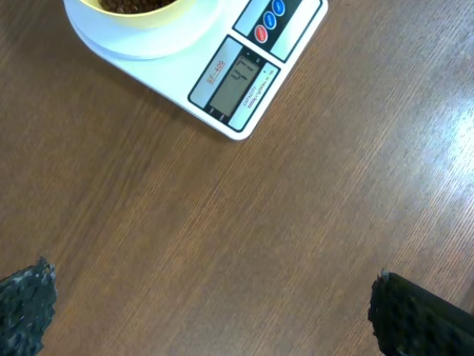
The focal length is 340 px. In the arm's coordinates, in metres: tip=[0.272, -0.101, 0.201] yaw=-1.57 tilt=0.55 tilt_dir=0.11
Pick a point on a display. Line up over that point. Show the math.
Display: at (244, 70)
Spot straight below the gripper: (232, 227)
Gap right in the image ≈ 0.010 m
Gap up in the image ≈ 0.136 m
Image right, in the arm's axes = (cos(yaw), sin(yaw)) = (cos(-1.57), sin(-1.57)) = (0.001, -1.000)
Image up, in the arm's axes = (-sin(yaw), cos(yaw)) = (1.000, 0.001)
Move = gap right × image right + gap up × image up = 0.010 × (0.001, -1.000) + 0.136 × (1.000, 0.001) = (0.136, -0.010) m
Target = tip + move = (0.272, -0.101) + (0.136, -0.010) = (0.408, -0.111) m
Distance to move = √(0.136² + (-0.010)²) = 0.136 m
Lined up already (within 0.02 m)? 0.136 ≥ 0.02, so no
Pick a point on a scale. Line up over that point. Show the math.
Scale: at (214, 60)
Spot straight below the gripper: (232, 227)
Gap right in the image ≈ -0.016 m
Gap up in the image ≈ 0.143 m
Image right, in the arm's axes = (cos(yaw), sin(yaw)) = (cos(-1.57), sin(-1.57)) = (0.001, -1.000)
Image up, in the arm's axes = (-sin(yaw), cos(yaw)) = (1.000, 0.001)
Move = gap right × image right + gap up × image up = -0.016 × (0.001, -1.000) + 0.143 × (1.000, 0.001) = (0.143, 0.016) m
Target = tip + move = (0.272, -0.101) + (0.143, 0.016) = (0.415, -0.085) m
Distance to move = √(0.143² + 0.016²) = 0.144 m
Lined up already (within 0.02 m)? 0.144 ≥ 0.02, so no
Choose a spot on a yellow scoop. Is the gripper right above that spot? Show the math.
Yellow scoop: at (174, 8)
Spot straight below the gripper: (232, 227)
Gap right in the image ≈ -0.041 m
Gap up in the image ≈ 0.160 m
Image right, in the arm's axes = (cos(yaw), sin(yaw)) = (cos(-1.57), sin(-1.57)) = (0.001, -1.000)
Image up, in the arm's axes = (-sin(yaw), cos(yaw)) = (1.000, 0.001)
Move = gap right × image right + gap up × image up = -0.041 × (0.001, -1.000) + 0.160 × (1.000, 0.001) = (0.160, 0.041) m
Target = tip + move = (0.272, -0.101) + (0.160, 0.041) = (0.432, -0.060) m
Distance to move = √(0.160² + 0.041²) = 0.165 m
Lined up (within 0.02 m)? 0.165 ≥ 0.02, so no
